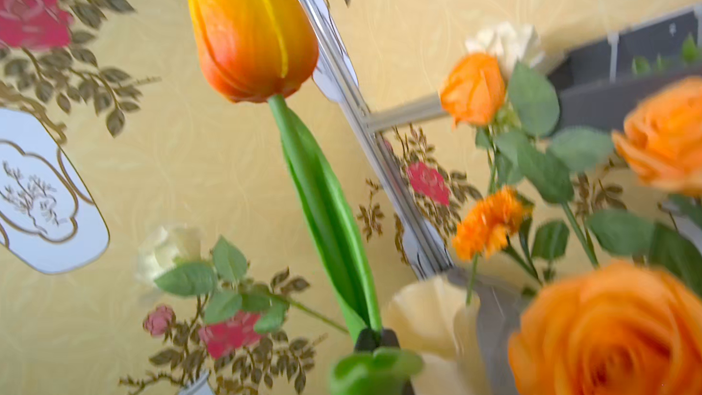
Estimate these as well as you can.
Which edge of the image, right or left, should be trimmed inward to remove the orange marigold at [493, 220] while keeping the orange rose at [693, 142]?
left
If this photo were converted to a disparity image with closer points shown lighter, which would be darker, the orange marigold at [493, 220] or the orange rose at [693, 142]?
the orange marigold
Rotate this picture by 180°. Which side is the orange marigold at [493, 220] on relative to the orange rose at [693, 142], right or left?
right
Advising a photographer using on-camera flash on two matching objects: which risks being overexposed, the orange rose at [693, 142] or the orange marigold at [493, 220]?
the orange rose
